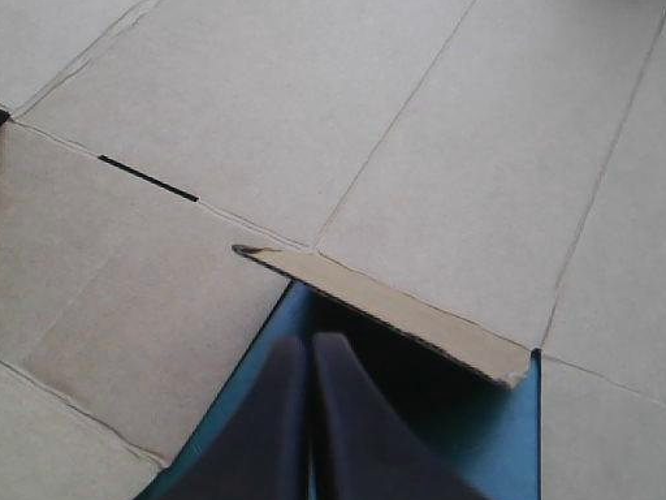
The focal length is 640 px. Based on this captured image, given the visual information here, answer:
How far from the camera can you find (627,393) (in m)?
0.24

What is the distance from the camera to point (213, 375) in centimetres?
25.3

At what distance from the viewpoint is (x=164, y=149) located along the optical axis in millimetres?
319

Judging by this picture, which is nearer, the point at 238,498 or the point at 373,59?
the point at 238,498

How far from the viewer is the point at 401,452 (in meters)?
0.08

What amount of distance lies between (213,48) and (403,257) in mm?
174

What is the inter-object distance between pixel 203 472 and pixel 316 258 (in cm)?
20.4

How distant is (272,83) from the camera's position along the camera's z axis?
342 mm

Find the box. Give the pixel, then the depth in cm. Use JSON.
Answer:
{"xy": [345, 90], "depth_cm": 33.8}

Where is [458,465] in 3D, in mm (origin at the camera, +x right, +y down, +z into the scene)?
(44, 75, 234)

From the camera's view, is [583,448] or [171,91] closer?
[583,448]

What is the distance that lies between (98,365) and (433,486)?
0.21 metres

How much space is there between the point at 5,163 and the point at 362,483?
305 mm

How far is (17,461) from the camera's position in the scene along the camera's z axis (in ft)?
0.78

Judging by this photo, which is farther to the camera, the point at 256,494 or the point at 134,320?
the point at 134,320

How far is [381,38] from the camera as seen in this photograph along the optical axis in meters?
0.36

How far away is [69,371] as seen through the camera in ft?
0.84

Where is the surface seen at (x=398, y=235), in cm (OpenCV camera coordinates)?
(2.9, -0.7, 28.6)
